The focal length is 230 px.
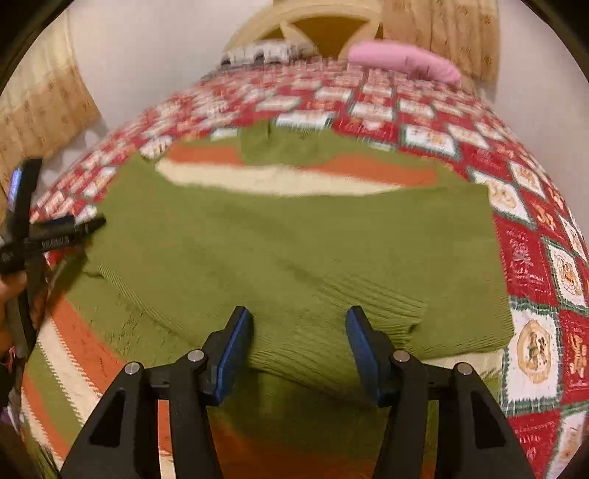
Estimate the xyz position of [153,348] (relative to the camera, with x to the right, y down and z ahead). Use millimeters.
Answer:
(-86, 57, 109)

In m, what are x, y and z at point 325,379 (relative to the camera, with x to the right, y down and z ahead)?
(0.014, 0.058, 0.094)

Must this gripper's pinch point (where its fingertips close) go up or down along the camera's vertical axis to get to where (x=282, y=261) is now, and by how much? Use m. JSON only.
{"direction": "up", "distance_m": 0.032}

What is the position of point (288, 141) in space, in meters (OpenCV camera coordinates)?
(-0.008, -0.133, 0.244)

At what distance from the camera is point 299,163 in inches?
8.57

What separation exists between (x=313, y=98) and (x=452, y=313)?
46.2 cm

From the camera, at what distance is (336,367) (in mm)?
95

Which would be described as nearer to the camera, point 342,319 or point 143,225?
point 342,319

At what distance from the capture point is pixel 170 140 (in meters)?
0.34

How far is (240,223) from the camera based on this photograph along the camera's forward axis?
0.519 ft

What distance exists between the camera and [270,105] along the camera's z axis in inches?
14.73

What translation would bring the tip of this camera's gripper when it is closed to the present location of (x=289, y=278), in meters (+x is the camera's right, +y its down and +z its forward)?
(-0.005, -0.023, -0.003)

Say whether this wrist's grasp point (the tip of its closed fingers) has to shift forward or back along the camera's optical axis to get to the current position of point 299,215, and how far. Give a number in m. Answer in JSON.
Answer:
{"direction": "forward", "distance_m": 0.034}

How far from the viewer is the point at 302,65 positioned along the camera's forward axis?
2.666 ft

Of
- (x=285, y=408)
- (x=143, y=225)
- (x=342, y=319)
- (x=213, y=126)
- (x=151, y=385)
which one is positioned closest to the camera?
(x=151, y=385)

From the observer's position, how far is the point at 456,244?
0.428ft

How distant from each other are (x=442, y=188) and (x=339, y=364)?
0.560ft

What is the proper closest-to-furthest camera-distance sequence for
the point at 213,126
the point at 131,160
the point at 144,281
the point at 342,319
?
the point at 342,319 → the point at 144,281 → the point at 131,160 → the point at 213,126

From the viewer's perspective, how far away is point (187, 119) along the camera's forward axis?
411 mm

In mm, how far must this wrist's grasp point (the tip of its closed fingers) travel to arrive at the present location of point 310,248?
43

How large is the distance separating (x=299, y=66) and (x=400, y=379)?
1.16 meters

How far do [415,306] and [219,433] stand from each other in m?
0.12

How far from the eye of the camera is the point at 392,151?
0.22 m

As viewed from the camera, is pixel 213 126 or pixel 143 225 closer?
pixel 143 225

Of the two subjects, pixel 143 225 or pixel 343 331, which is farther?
pixel 143 225

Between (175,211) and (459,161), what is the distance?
1.080 ft

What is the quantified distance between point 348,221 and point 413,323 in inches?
3.31
